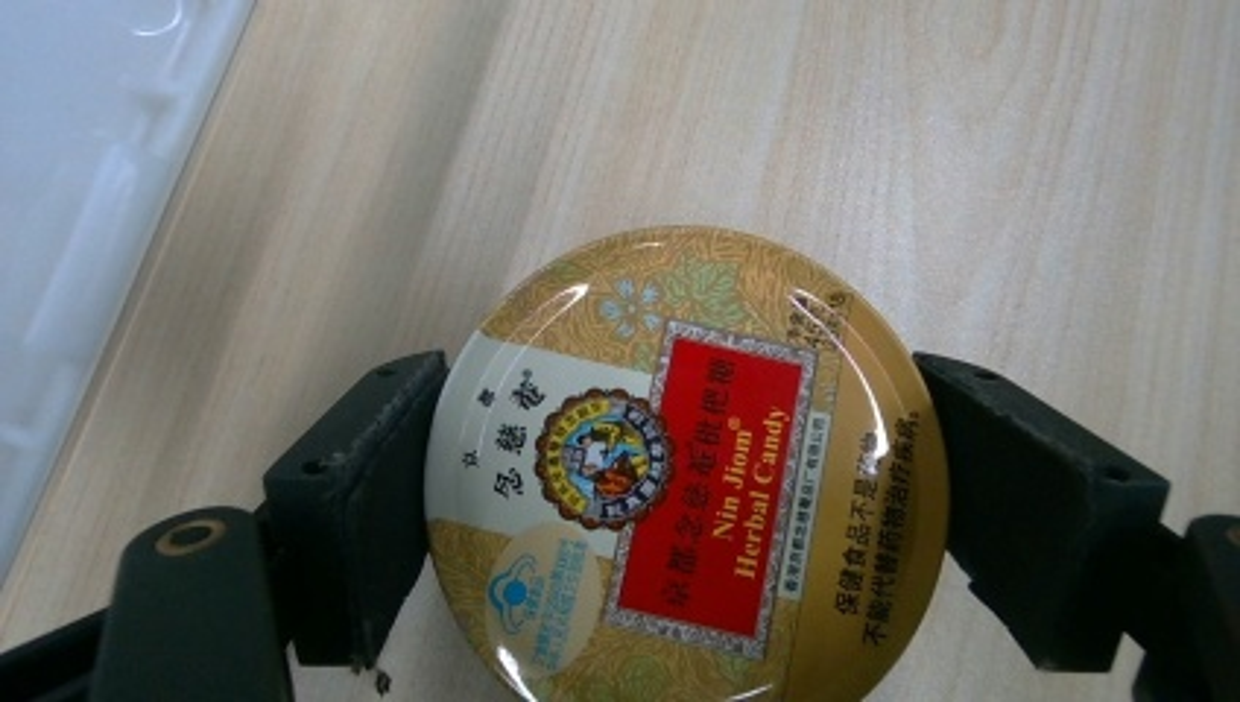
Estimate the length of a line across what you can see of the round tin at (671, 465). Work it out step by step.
Actual size ≈ 6.5 cm
Edge pixels: (428, 465), (943, 465)
Size in pixels = 943 - 428 = 515 px
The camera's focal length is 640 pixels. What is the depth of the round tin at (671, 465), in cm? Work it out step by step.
Depth = focal length × actual size / size in pixels = 640 × 6.5 / 515 = 8.1 cm
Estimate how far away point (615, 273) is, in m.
0.080
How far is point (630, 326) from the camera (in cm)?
7.9
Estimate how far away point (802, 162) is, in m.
0.121
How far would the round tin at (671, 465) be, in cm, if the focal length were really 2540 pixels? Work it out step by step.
Depth = focal length × actual size / size in pixels = 2540 × 6.5 / 515 = 32.1 cm
